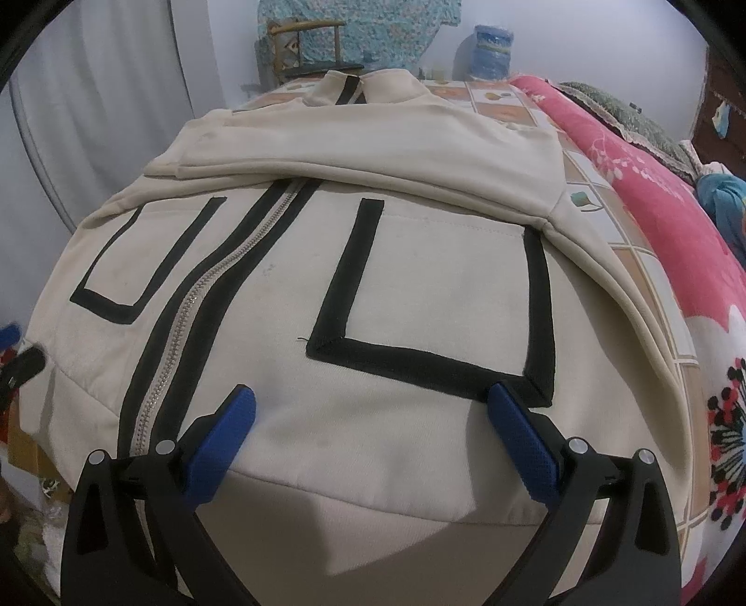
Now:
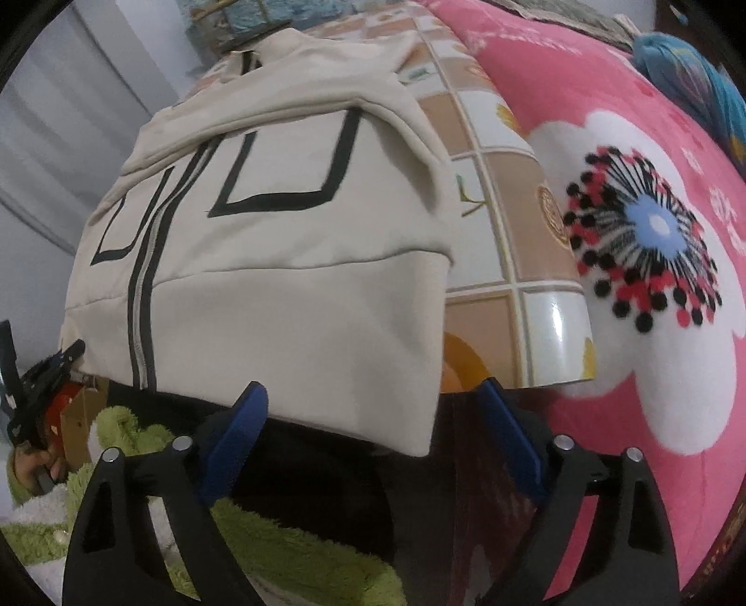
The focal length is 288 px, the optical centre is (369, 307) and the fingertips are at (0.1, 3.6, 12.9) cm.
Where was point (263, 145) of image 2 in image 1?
[398, 235]
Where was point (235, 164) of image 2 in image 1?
[348, 250]
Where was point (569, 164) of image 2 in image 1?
[715, 374]
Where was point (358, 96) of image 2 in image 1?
[544, 215]
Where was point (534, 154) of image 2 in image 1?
[695, 359]
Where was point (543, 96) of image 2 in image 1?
[695, 277]
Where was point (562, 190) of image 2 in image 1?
[705, 402]
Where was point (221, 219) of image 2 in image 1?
[335, 374]
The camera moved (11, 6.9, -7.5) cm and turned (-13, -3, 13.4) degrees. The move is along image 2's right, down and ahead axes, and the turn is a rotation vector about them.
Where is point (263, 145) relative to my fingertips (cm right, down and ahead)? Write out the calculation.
In image 1: (398, 235)
Lens distortion: too large to triangulate
Depth by eye ≈ 22.4 cm
Right of the camera ≈ -9.8 cm
Down from the camera ≈ -15.0 cm
From the fingertips = (right, down, depth) − fingertips = (-9.8, -15.0, 22.4) − (0.1, 3.6, 12.9) = (-9.9, -18.6, 9.5) cm
Between the fingers? no
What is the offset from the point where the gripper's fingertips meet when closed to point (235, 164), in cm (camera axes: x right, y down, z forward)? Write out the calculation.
In image 1: (348, 250)
Lens distortion: too large to triangulate
Depth by eye ≈ 22.2 cm
Right of the camera ≈ -12.4 cm
Down from the camera ≈ -13.2 cm
From the fingertips = (right, down, depth) − fingertips = (-12.4, -13.2, 22.2) − (0.1, 3.6, 12.9) = (-12.5, -16.8, 9.3) cm
Between the fingers? no
